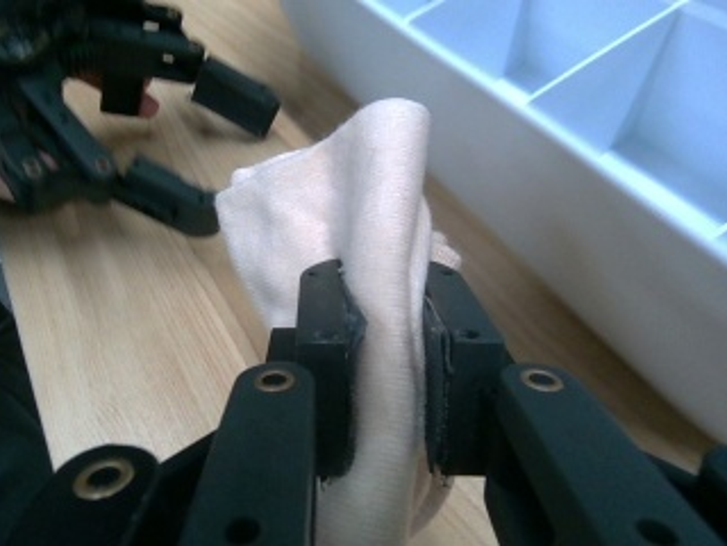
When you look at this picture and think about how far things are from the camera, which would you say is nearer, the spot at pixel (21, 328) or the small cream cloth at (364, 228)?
The small cream cloth at (364, 228)
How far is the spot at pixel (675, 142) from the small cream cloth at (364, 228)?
15.3 cm
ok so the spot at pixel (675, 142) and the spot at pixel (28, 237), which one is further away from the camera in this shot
The spot at pixel (28, 237)
